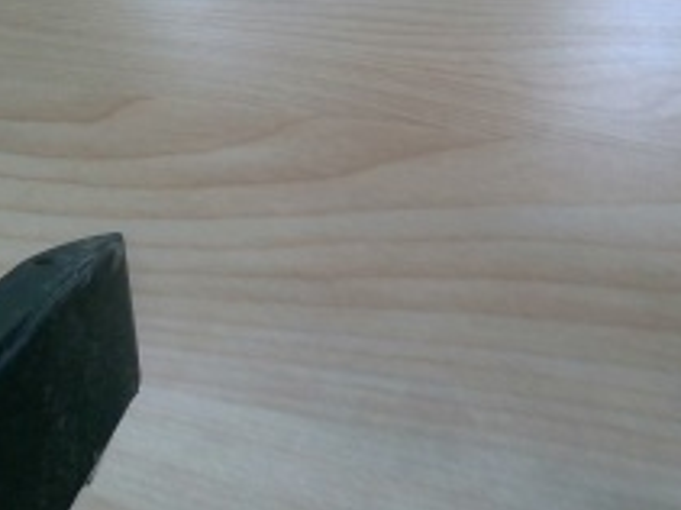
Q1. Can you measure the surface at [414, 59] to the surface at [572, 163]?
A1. Measured in 3D, the distance from the surface at [414, 59] to the surface at [572, 163] is 2.4 in.

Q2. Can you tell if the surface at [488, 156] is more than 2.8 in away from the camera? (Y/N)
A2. Y

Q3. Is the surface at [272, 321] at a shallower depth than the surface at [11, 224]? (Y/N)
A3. Y

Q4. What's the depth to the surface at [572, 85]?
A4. The surface at [572, 85] appears at a camera distance of 7.5 in.

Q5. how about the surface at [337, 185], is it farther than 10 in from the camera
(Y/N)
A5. N

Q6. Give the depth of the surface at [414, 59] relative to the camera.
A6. The surface at [414, 59] sits 8.1 in from the camera.

